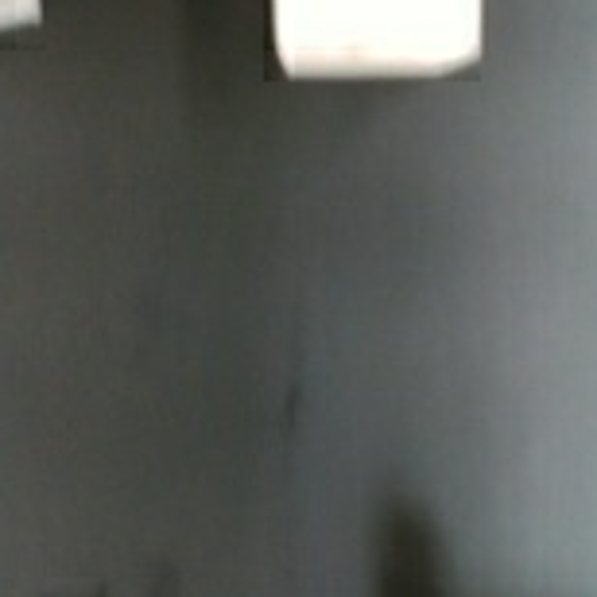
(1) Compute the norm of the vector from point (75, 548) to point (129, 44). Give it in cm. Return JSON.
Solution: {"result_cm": 5.9}
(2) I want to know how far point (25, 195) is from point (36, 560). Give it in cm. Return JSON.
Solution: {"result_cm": 4.2}
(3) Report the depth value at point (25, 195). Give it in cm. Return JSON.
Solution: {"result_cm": 12.4}
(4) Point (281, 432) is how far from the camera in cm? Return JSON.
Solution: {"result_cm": 12.8}
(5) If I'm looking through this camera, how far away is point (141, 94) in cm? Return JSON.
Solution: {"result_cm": 12.2}
